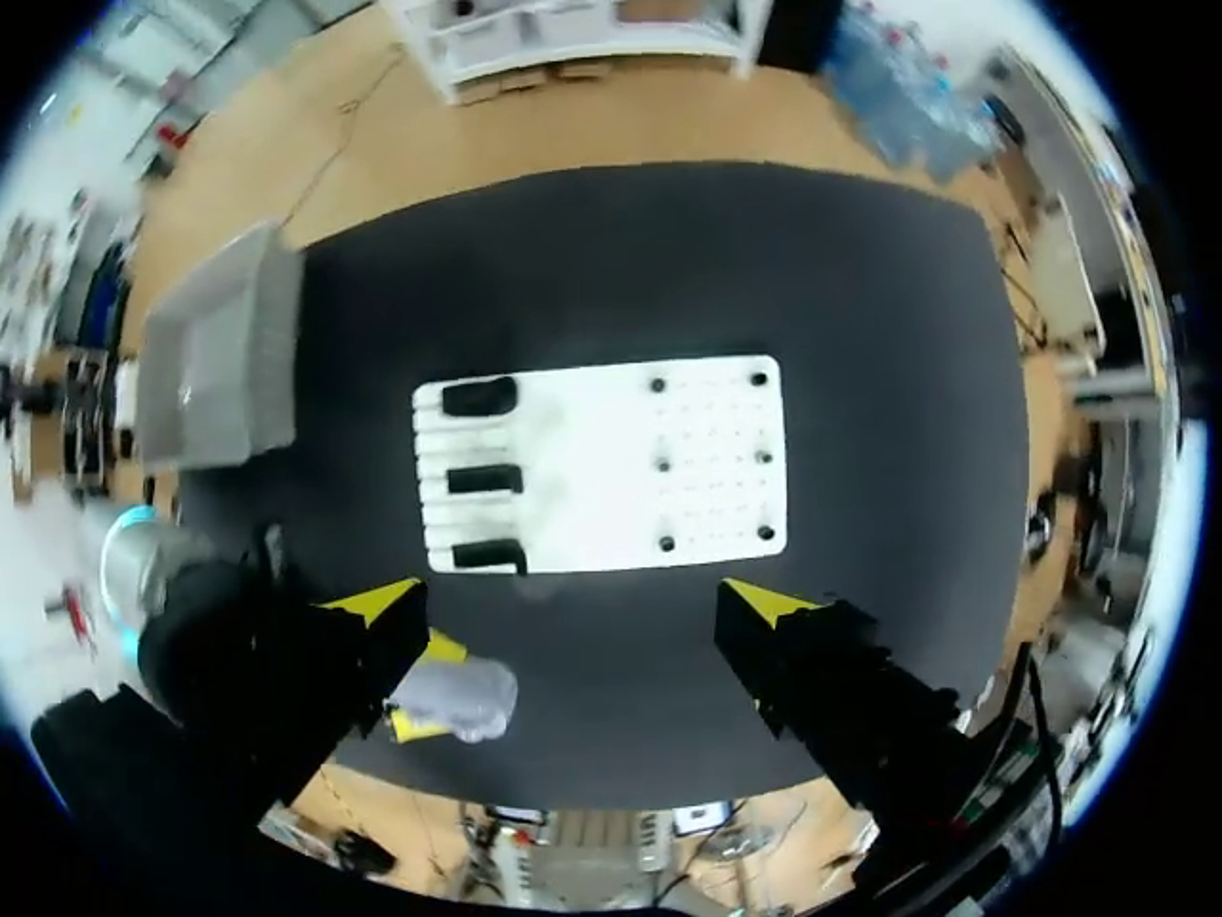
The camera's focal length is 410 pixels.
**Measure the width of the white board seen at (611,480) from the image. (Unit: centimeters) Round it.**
Around 16 cm

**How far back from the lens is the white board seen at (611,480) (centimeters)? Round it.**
Around 30 cm

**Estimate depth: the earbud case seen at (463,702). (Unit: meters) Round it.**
Around 0.12 m

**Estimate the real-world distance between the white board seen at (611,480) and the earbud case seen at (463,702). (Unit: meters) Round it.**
Around 0.21 m

